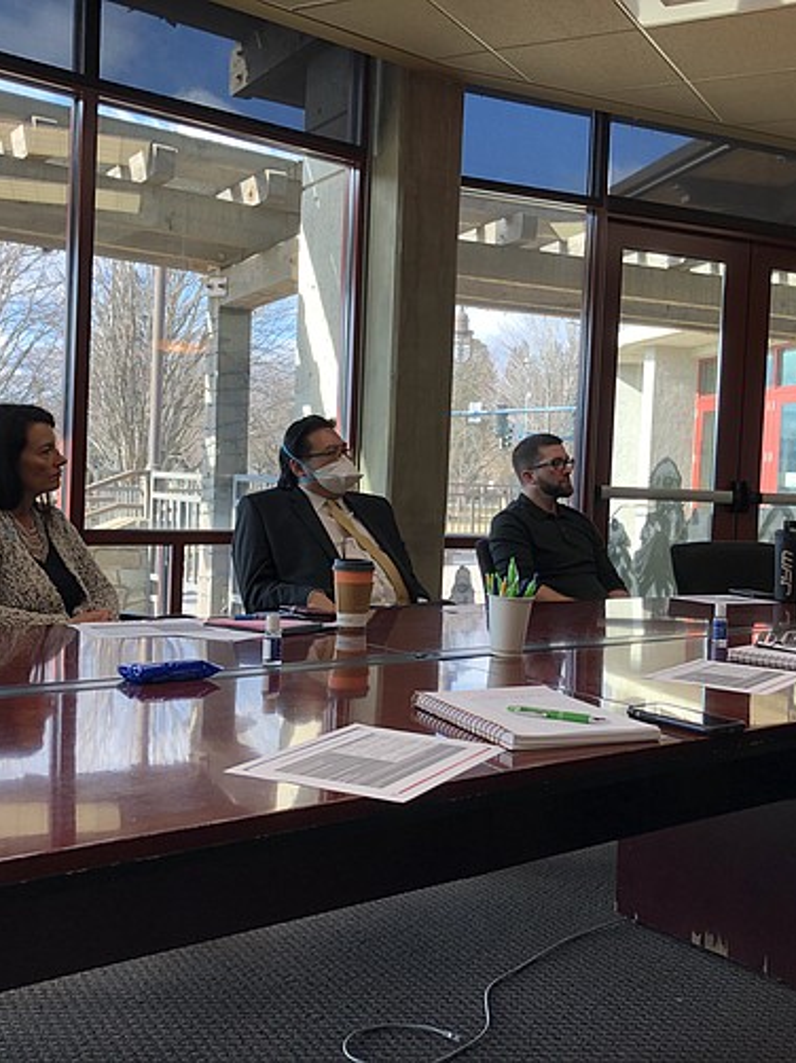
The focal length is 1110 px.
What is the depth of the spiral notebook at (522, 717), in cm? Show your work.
Opposite edges: (414, 700), (659, 738)
Real size across the line of sight ≈ 34.6 cm
Size in the image = √((659 - 414)² + (738 - 700)²) = 248 px
Distance = focal length × real size / size in the image = 1110 × 34.6 / 248 = 154.9 cm
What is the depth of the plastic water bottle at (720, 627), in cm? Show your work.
Opposite edges: (719, 602), (719, 661)
Real size across the line of sight ≈ 12.8 cm
Size in the image = 661 - 602 = 59 px
Distance = focal length × real size / size in the image = 1110 × 12.8 / 59 = 240.8 cm
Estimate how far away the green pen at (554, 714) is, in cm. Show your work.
Opposite edges: (507, 708), (602, 720)
Real size across the line of sight ≈ 13.6 cm
Size in the image = √((602 - 507)² + (720 - 708)²) = 96 px
Distance = focal length × real size / size in the image = 1110 × 13.6 / 96 = 157.2 cm
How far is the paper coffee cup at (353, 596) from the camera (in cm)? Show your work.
Opposite edges: (353, 558), (353, 627)
Real size across the line of sight ≈ 14.9 cm
Size in the image = 627 - 558 = 69 px
Distance = focal length × real size / size in the image = 1110 × 14.9 / 69 = 239.7 cm
